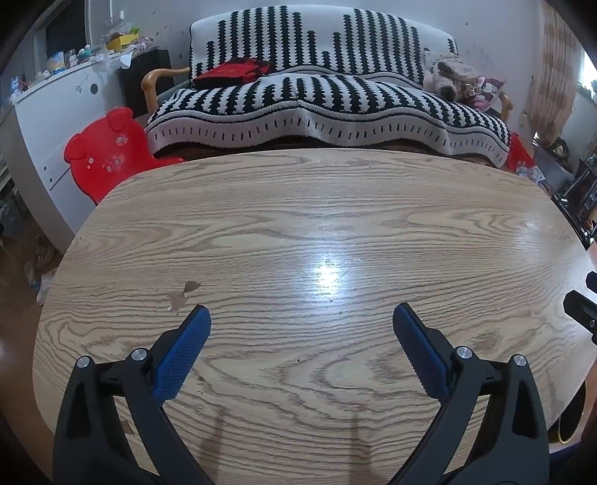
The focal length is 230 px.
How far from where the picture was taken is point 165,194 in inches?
12.99

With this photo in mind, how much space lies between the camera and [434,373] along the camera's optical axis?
0.208ft

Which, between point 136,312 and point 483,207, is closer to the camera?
point 136,312

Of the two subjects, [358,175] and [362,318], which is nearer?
[362,318]

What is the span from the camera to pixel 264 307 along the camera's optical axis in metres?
0.205

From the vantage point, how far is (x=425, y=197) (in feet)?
1.020

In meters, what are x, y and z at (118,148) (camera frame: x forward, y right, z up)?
(0.588, -0.659, 0.339)

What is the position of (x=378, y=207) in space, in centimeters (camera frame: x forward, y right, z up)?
(29.5, 10.7, 4.7)

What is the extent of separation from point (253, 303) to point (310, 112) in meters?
0.681

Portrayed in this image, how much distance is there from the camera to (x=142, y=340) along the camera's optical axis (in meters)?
0.175

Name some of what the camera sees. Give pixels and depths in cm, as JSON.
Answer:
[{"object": "oval light-oak wood-grain desk", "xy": [336, 224], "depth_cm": 27.4}]

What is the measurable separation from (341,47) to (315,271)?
125.4 centimetres

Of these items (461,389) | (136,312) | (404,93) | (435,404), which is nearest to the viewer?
(461,389)

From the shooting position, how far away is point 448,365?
0.060 metres

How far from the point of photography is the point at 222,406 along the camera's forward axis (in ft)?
0.470

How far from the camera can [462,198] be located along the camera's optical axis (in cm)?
31.4

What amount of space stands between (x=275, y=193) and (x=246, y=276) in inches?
5.42

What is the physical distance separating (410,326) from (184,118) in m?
0.876
